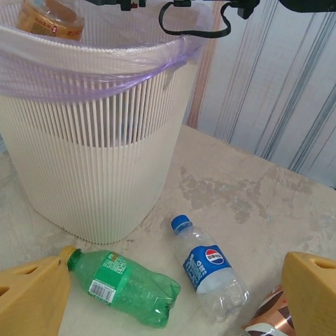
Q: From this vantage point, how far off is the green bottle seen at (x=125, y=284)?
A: 32.1 centimetres
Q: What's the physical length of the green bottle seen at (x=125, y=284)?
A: 14.3 centimetres
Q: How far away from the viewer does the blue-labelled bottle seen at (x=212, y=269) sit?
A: 35.3 centimetres
